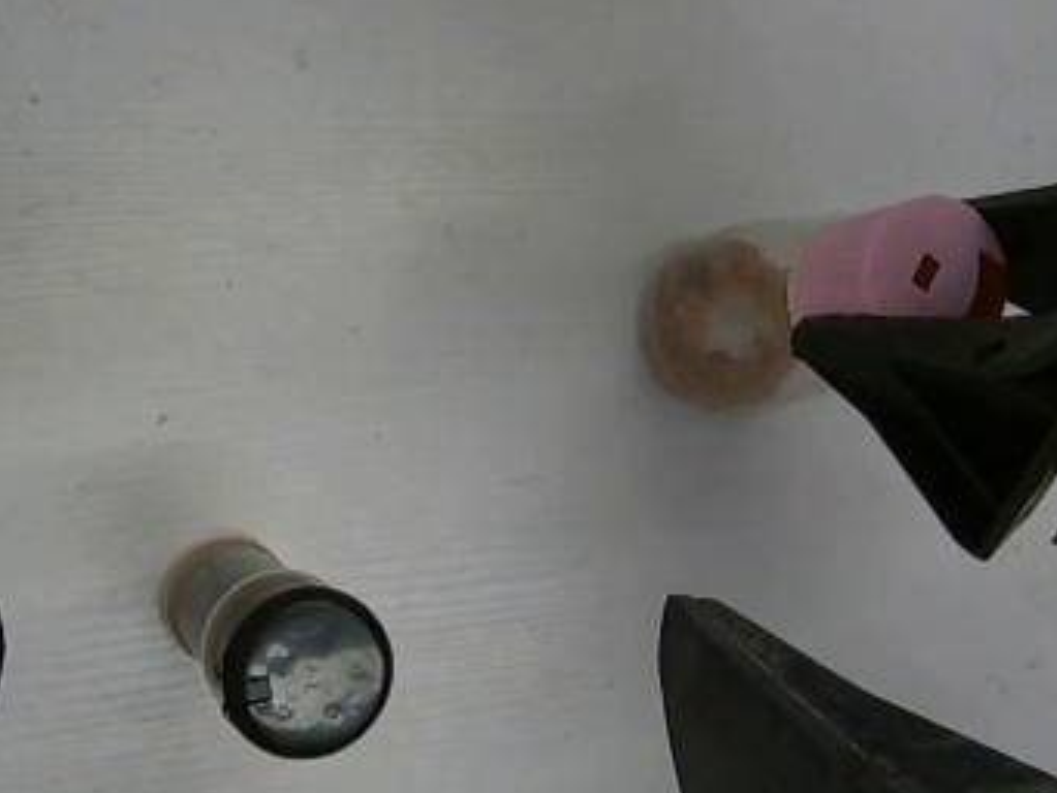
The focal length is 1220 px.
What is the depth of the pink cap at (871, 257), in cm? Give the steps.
Real span ≈ 5.3 cm
Edge pixels: (800, 259), (1001, 256)
Span in pixels = √((1001 - 800)² + (259 - 256)²) = 201 px
Distance = focal length × real span / span in pixels = 1220 × 5.3 / 201 = 32.2 cm
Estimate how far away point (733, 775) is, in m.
0.12
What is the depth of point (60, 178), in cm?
35.5
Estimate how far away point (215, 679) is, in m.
0.28
